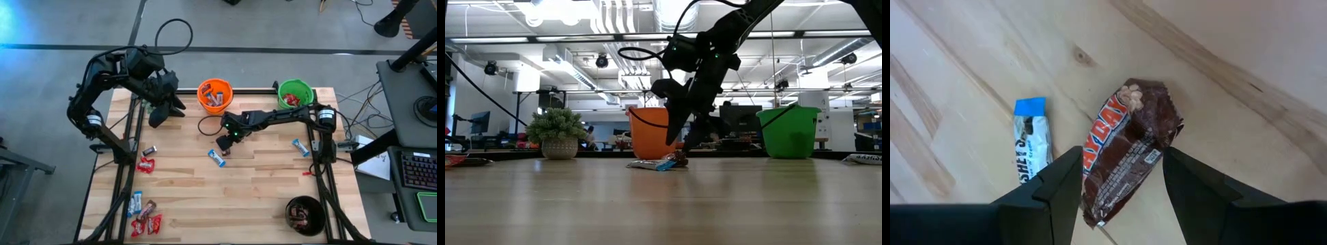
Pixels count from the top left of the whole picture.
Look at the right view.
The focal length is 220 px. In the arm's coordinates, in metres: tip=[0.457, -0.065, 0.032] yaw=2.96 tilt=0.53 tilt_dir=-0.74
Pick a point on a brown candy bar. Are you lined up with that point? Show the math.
Brown candy bar: at (1129, 153)
Going straight down, the gripper lands at: (1135, 153)
Offset right in the picture ~ -0.004 m
Offset up in the picture ~ 0.000 m
Picture right, in the arm's axes = (cos(yaw), sin(yaw)) = (cos(2.96), sin(2.96)) = (-0.984, 0.181)
Picture up, in the arm's axes = (-sin(yaw), cos(yaw)) = (-0.181, -0.984)
Move = offset right * picture right + offset up * picture up = -0.004 * (-0.984, 0.181) + 0.000 * (-0.181, -0.984) = (0.004, -0.001) m
Goal = tip + move = (0.457, -0.065) + (0.004, -0.001) = (0.461, -0.066) m
Distance to move = sqrt(0.004**2 + (-0.001)**2) = 0.004 m
Lined up (within 0.02 m)? 0.004 < 0.02, so yes
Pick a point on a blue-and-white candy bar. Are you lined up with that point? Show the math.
Blue-and-white candy bar: at (1030, 139)
Going straight down, the gripper lands at: (1135, 153)
Offset right in the picture ~ -0.079 m
Offset up in the picture ~ 0.002 m
Picture right, in the arm's axes = (cos(yaw), sin(yaw)) = (cos(2.96), sin(2.96)) = (-0.984, 0.181)
Picture up, in the arm's axes = (-sin(yaw), cos(yaw)) = (-0.181, -0.984)
Move = offset right * picture right + offset up * picture up = -0.079 * (-0.984, 0.181) + 0.002 * (-0.181, -0.984) = (0.077, -0.016) m
Goal = tip + move = (0.457, -0.065) + (0.077, -0.016) = (0.534, -0.081) m
Distance to move = sqrt(0.077**2 + (-0.016)**2) = 0.079 m
Lined up (within 0.02 m)? 0.079 >= 0.02, so no
